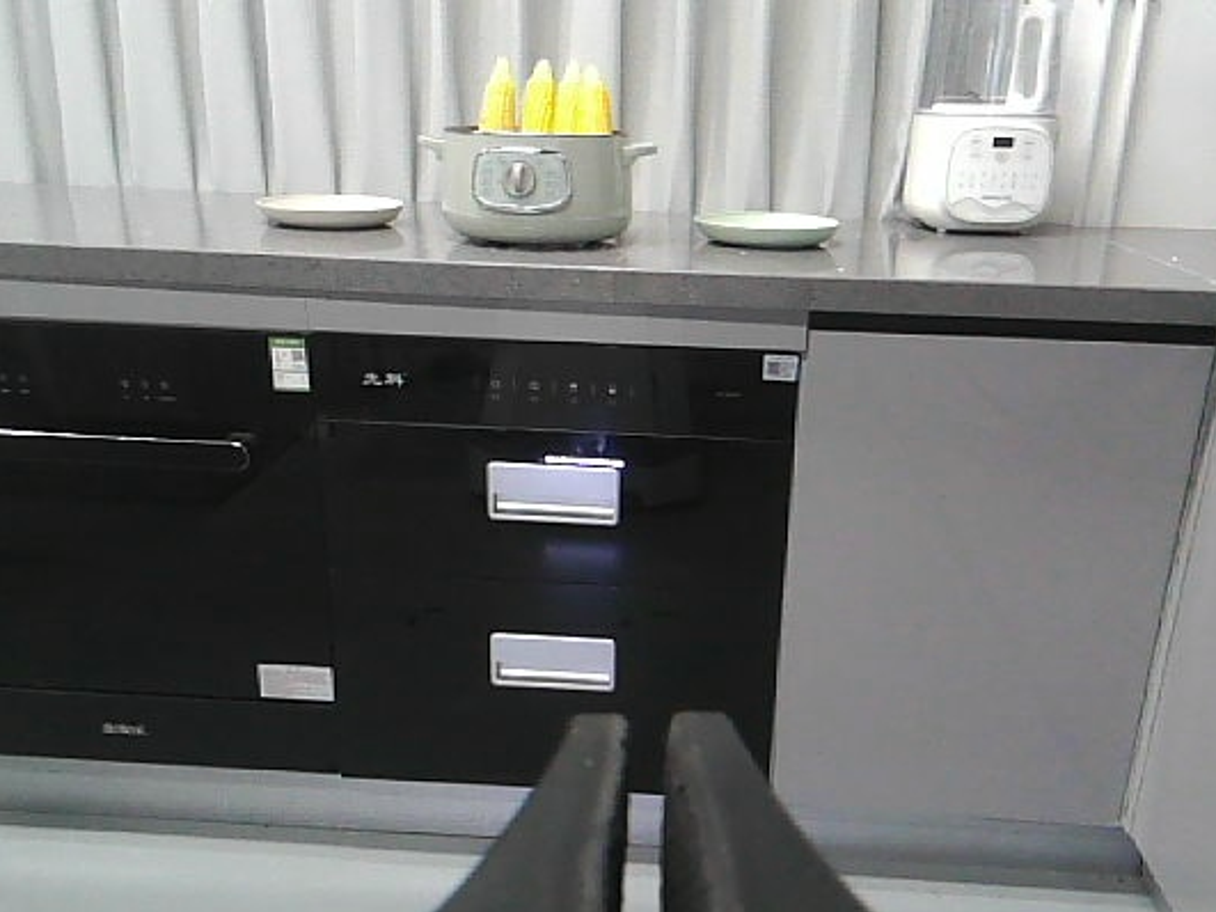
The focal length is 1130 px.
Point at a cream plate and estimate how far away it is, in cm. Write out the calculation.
Position in the image: (740, 228)
Endpoints: (696, 225), (834, 233)
Size in the image = √((834 − 696)² + (233 − 225)²) = 138 px
Physical size ≈ 18.0 cm
Depth = focal length × physical size / size in the image = 1130 × 18.0 / 138 = 147.4 cm
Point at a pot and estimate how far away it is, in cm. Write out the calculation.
Position in the image: (518, 189)
Endpoints: (533, 241), (538, 133)
Size in the image = √((538 − 533)² + (241 − 133)²) = 108 px
Physical size ≈ 12.3 cm
Depth = focal length × physical size / size in the image = 1130 × 12.3 / 108 = 128.7 cm
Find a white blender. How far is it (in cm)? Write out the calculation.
Position in the image: (981, 147)
Endpoints: (917, 112), (1054, 117)
Size in the image = √((1054 − 917)² + (117 − 112)²) = 137 px
Physical size ≈ 19.1 cm
Depth = focal length × physical size / size in the image = 1130 × 19.1 / 137 = 157.5 cm
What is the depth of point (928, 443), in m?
1.348
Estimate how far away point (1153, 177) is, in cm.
181.4
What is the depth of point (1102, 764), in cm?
148.9
